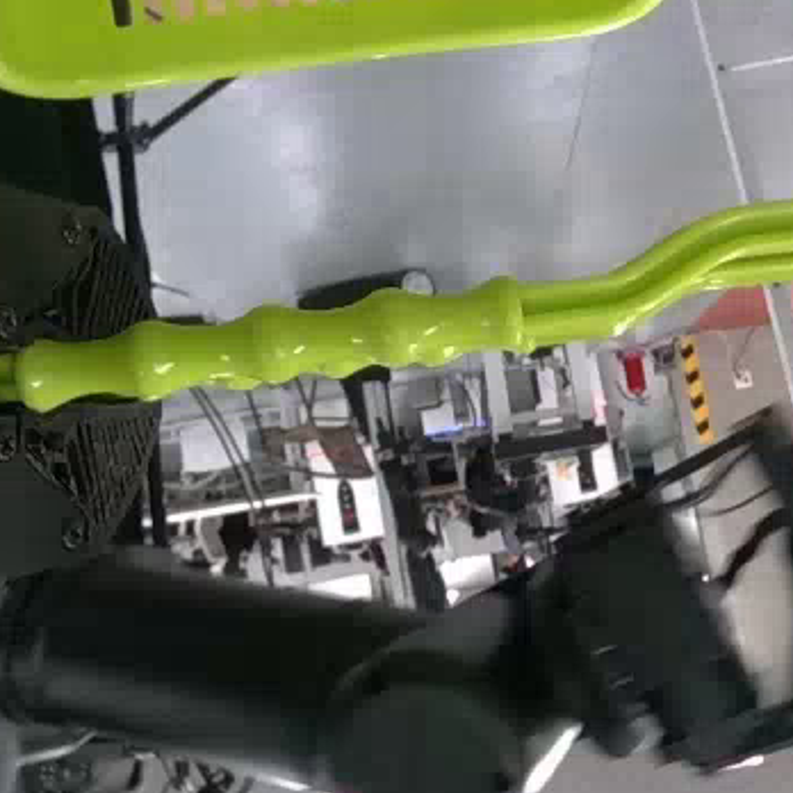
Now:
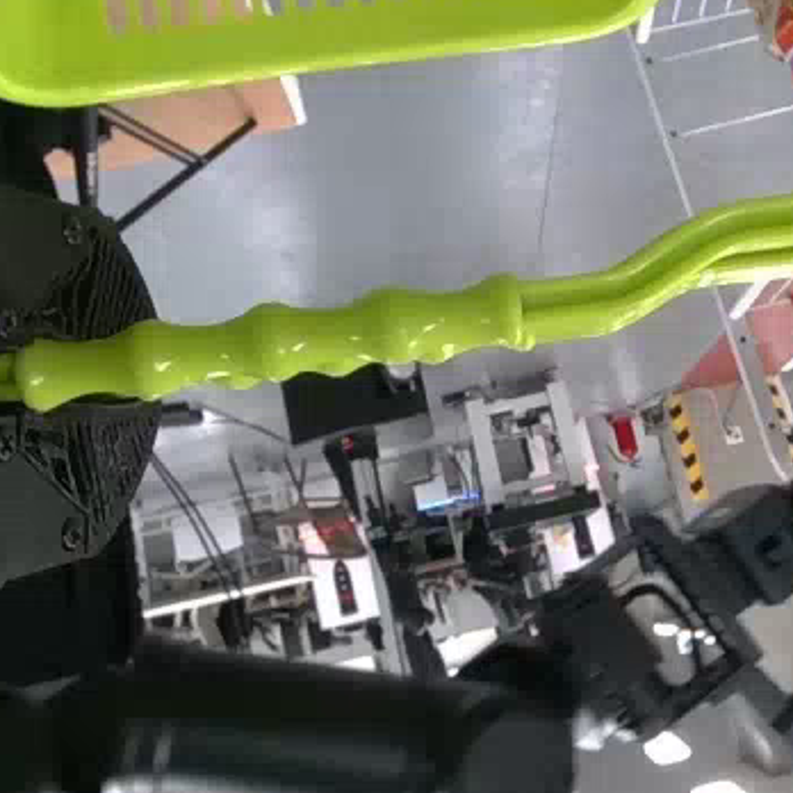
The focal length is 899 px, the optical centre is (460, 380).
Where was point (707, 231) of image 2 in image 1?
moved
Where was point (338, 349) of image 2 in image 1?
moved
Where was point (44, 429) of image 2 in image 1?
on the gripper
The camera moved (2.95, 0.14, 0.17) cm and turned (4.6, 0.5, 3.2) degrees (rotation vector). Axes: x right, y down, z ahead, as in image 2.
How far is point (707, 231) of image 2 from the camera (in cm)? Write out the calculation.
In image 1: it moved, so can't triangulate
Estimated depth ≈ 18.0 cm
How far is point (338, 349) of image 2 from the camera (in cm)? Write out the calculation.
In image 1: it moved, so can't triangulate
Estimated depth ≈ 17.0 cm
